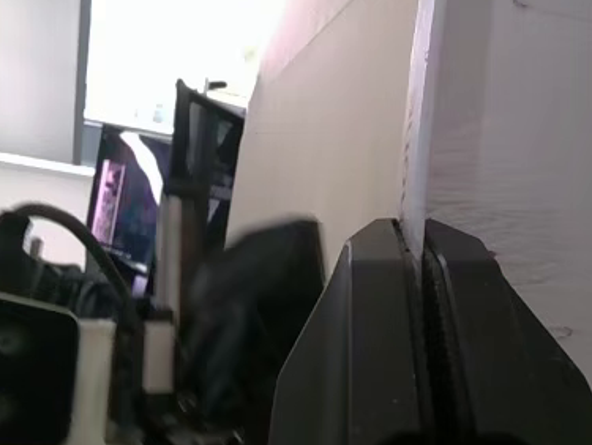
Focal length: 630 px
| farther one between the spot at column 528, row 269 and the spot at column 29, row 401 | the spot at column 29, row 401 |
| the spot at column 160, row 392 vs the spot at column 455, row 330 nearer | the spot at column 455, row 330 |
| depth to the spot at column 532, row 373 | 0.063 m |
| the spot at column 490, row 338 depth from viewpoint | 0.066 m |
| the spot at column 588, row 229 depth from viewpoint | 0.115 m |
